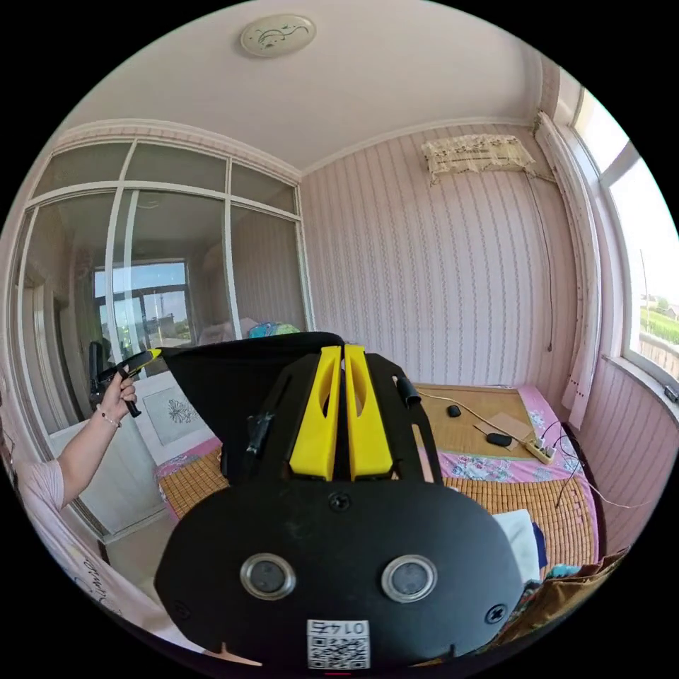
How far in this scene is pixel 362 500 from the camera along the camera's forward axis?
0.146ft
